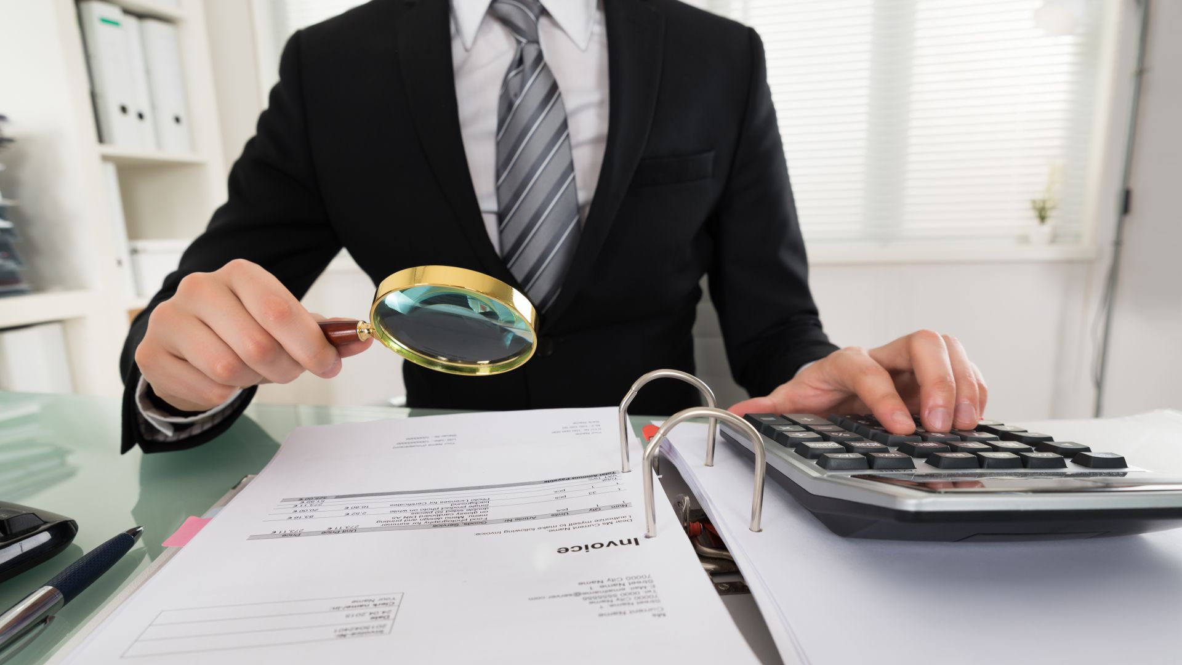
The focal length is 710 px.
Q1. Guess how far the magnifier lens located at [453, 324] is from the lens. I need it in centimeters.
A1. Approx. 34 cm

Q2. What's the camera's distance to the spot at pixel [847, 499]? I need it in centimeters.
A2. Approx. 25 cm

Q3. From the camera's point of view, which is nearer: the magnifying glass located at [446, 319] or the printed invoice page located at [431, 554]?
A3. The printed invoice page

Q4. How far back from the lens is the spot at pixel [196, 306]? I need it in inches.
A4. Approx. 14 in

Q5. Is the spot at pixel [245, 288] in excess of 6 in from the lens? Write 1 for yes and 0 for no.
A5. 1

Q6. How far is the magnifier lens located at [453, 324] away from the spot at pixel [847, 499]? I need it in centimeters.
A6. Approx. 19 cm

